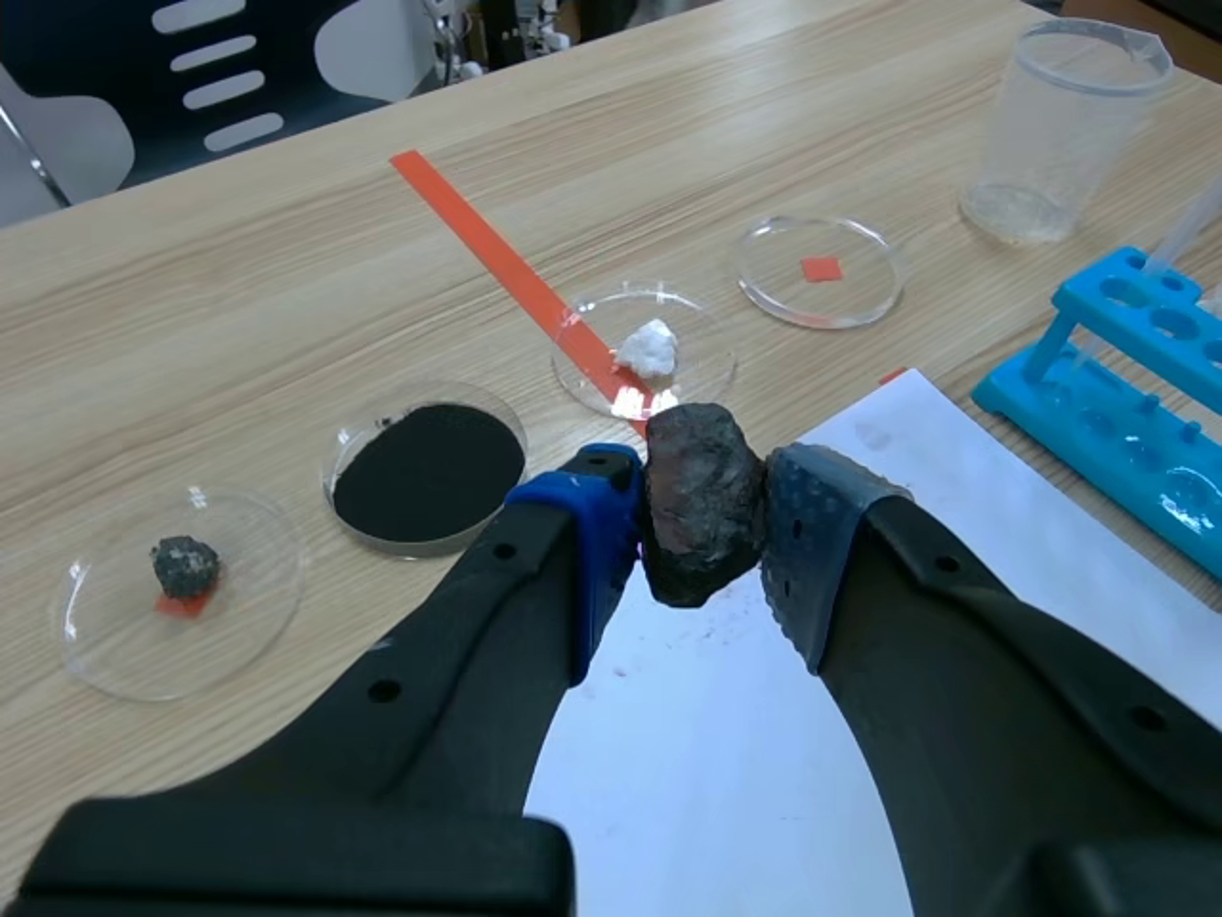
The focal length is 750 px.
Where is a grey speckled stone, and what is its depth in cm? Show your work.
Location: (701, 469)
Edges: (704, 405), (704, 602)
Span in pixels = 602 - 405 = 197 px
Actual span ≈ 3.6 cm
Distance from the camera = focal length · actual span / span in pixels = 750 · 3.6 / 197 = 13.7 cm
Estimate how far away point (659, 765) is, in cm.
26.1
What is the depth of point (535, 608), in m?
0.102
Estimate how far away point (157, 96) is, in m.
0.920
